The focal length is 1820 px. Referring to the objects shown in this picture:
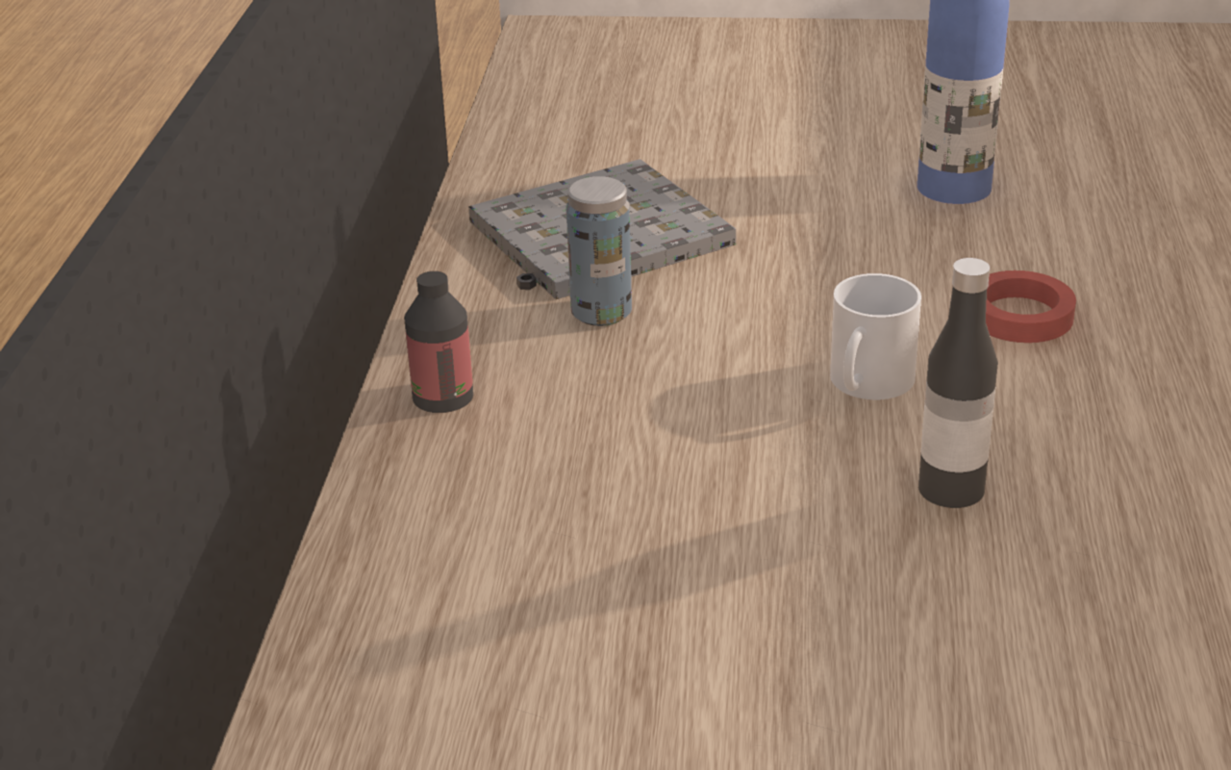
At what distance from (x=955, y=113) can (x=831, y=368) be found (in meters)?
0.426

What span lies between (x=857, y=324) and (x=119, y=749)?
2.542ft

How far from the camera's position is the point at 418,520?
5.374 ft

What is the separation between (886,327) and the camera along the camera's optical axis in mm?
1739

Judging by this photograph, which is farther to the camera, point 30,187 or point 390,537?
point 30,187

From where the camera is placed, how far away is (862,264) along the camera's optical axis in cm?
201.3

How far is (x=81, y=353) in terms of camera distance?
4.543ft

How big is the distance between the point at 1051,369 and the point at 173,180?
0.872m

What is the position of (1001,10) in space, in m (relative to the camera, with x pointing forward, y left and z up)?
(2.012, -0.428, 0.415)

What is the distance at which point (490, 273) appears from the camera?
2017mm

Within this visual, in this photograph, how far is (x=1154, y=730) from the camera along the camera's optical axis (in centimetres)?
138.9

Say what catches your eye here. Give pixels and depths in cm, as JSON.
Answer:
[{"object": "jar", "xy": [599, 250], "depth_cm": 186.0}]

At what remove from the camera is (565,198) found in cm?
211.8

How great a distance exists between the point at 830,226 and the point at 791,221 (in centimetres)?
4.5

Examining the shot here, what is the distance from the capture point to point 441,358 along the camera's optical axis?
1750 millimetres

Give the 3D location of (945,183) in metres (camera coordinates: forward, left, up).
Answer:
(2.118, -0.385, 0.235)

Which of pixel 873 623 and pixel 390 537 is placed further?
pixel 390 537

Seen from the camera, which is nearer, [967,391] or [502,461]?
[967,391]
